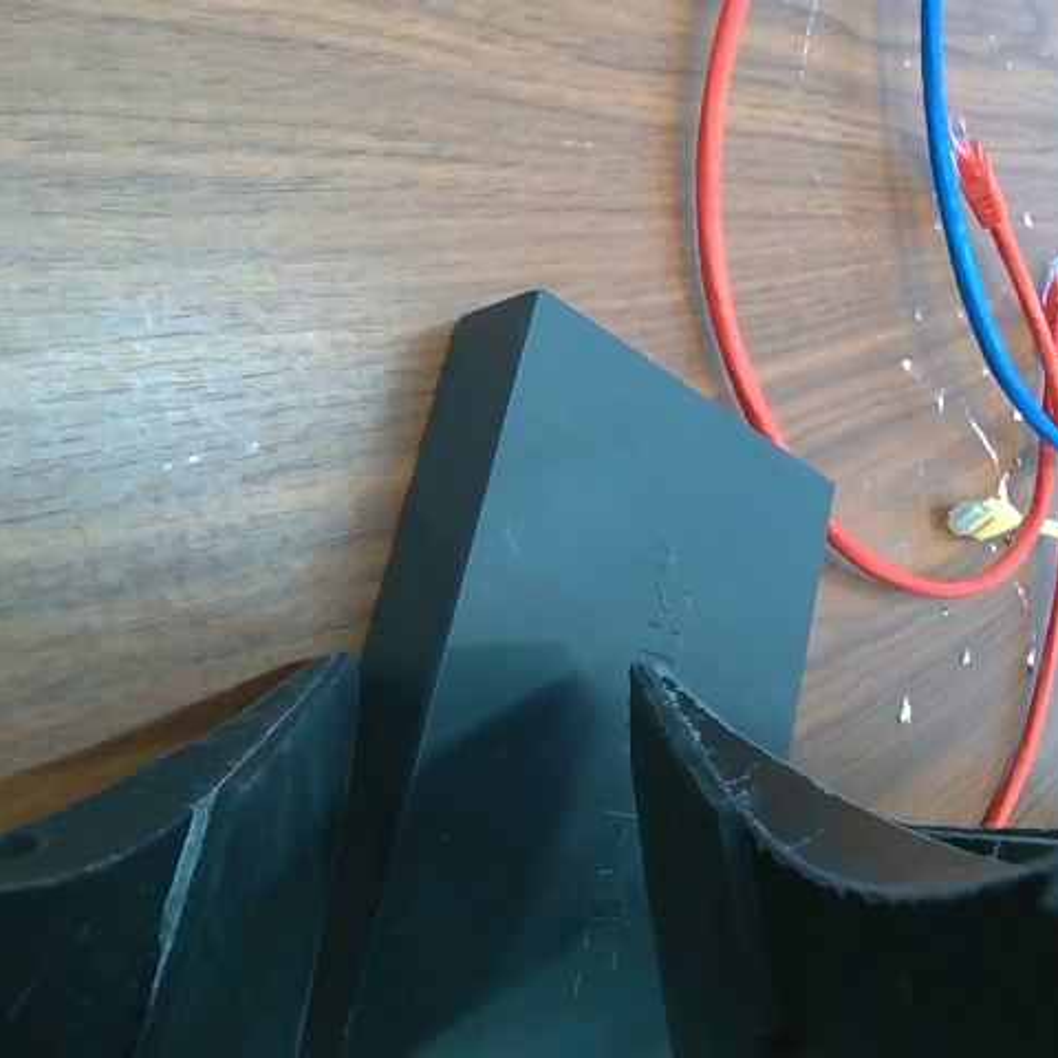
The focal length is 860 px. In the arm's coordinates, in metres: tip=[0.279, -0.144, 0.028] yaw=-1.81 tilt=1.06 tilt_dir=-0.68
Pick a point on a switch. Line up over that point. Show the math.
Switch: pixel (635, 527)
Spot straight below the gripper: (491, 677)
Error right in the picture ≈ 0.029 m
Error up in the picture ≈ 0.027 m
Picture right, in the arm's axes = (cos(yaw), sin(yaw)) = (cos(-1.81), sin(-1.81)) = (-0.237, -0.972)
Picture up, in the arm's axes = (-sin(yaw), cos(yaw)) = (0.972, -0.237)
Move = error right × picture right + error up × picture up = 0.029 × (-0.237, -0.972) + 0.027 × (0.972, -0.237) = (0.019, -0.035) m
Goal = tip + move = (0.279, -0.144) + (0.019, -0.035) = (0.298, -0.179) m
Distance to move = √(0.019² + (-0.035)²) = 0.040 m
Lined up to begin with (within 0.02 m)? 0.040 ≥ 0.02, so no
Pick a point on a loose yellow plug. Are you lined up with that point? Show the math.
Loose yellow plug: pixel (981, 519)
Spot straight below the gripper: (491, 677)
Error right in the picture ≈ 0.210 m
Error up in the picture ≈ 0.041 m
Picture right, in the arm's axes = (cos(yaw), sin(yaw)) = (cos(-1.81), sin(-1.81)) = (-0.237, -0.972)
Picture up, in the arm's axes = (-sin(yaw), cos(yaw)) = (0.972, -0.237)
Move = error right × picture right + error up × picture up = 0.210 × (-0.237, -0.972) + 0.041 × (0.972, -0.237) = (-0.010, -0.214) m
Goal = tip + move = (0.279, -0.144) + (-0.010, -0.214) = (0.269, -0.358) m
Distance to move = √((-0.010)² + (-0.214)²) = 0.214 m
Lined up (within 0.02 m)? 0.214 ≥ 0.02, so no
